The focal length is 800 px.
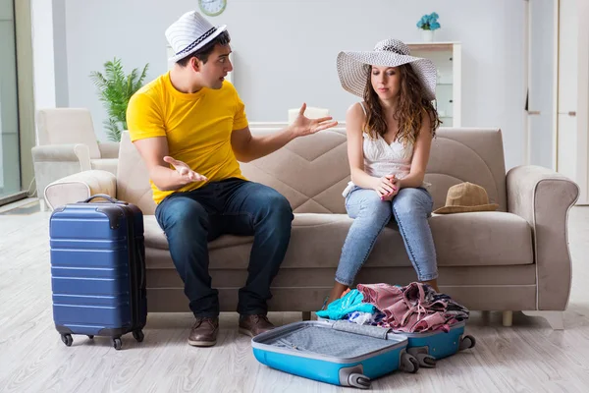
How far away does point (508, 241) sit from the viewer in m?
2.89

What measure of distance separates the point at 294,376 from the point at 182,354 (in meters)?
0.46

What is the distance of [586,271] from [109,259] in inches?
97.7

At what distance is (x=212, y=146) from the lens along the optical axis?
120 inches

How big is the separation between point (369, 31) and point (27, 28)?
11.9 feet

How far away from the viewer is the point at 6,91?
8.00 meters

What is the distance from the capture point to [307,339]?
2.53m

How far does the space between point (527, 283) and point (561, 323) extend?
19 cm

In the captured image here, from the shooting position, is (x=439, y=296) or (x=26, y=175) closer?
(x=439, y=296)

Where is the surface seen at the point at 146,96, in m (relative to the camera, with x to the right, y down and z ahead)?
(-0.55, -0.37, 2.94)

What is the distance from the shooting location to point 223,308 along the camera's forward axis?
2963 mm

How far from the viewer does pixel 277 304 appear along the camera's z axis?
9.70ft

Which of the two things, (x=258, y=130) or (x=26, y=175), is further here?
(x=26, y=175)

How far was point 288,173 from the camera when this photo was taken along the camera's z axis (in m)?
3.44

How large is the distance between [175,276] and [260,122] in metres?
5.40

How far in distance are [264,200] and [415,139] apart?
64 cm

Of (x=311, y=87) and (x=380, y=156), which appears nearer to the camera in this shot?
(x=380, y=156)

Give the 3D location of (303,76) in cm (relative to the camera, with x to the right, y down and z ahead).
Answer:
(10, -133, 879)

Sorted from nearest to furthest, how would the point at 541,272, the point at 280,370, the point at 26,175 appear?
the point at 280,370, the point at 541,272, the point at 26,175

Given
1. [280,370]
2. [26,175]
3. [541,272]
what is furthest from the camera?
[26,175]

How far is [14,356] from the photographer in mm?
2699

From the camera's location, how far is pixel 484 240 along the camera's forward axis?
9.50 ft

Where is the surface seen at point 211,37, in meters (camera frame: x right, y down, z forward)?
(-0.30, -0.58, 2.91)
